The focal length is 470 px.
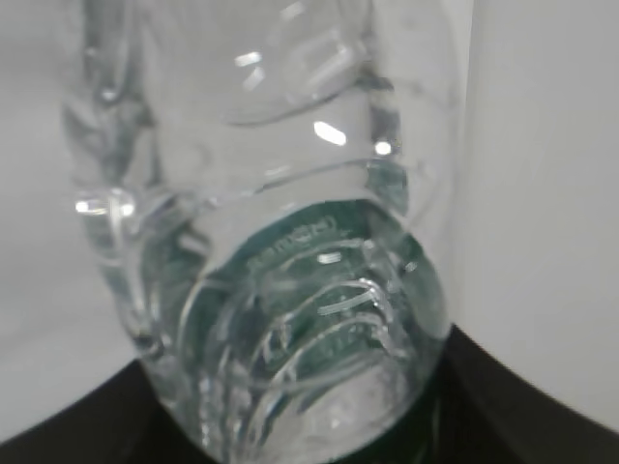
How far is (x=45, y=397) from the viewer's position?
0.244 metres

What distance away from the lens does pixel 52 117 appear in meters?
0.225

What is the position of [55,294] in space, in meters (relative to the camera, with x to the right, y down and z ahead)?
(-0.129, 0.040, 0.240)

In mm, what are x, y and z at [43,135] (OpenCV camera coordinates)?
(-126, -37, 224)

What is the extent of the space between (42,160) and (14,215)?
28 mm

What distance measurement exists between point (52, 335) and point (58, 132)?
10.2 centimetres

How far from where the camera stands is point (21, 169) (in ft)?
0.722

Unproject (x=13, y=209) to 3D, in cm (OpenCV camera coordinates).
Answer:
(-13.7, -0.2, 22.0)

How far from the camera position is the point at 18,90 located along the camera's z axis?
0.214 m

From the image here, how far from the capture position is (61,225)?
23.7 centimetres

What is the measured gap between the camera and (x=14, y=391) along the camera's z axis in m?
0.232

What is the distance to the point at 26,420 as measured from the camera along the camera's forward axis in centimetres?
23.8

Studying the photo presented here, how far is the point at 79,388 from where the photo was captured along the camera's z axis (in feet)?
0.842

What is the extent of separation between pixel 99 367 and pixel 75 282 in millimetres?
52

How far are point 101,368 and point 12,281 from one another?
0.071 metres

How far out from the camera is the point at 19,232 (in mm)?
223
